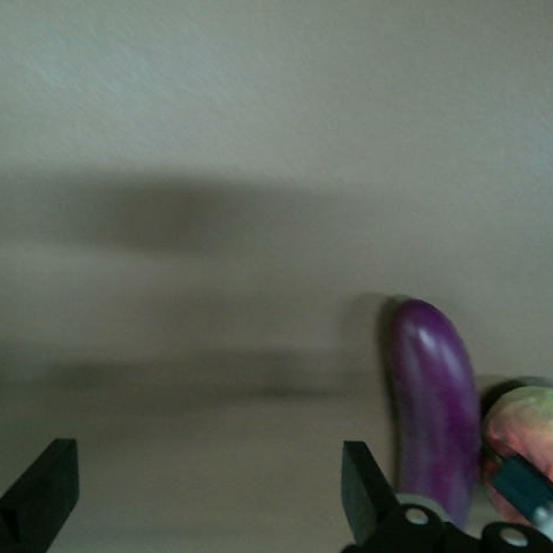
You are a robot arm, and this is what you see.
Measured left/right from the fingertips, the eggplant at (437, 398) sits 10.6 cm right.
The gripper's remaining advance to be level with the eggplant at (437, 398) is 5.2 cm.
